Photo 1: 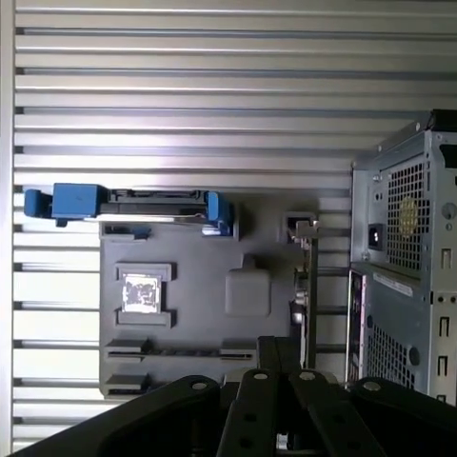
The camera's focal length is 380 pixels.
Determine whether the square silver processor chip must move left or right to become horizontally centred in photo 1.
Right.
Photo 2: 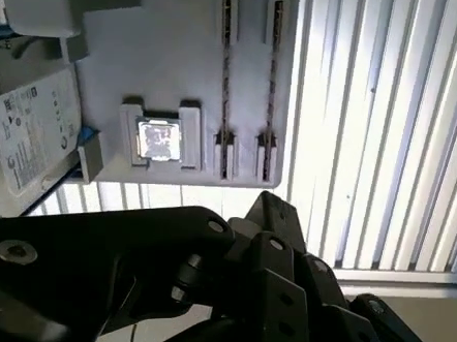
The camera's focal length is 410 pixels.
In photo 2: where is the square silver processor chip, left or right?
Left.
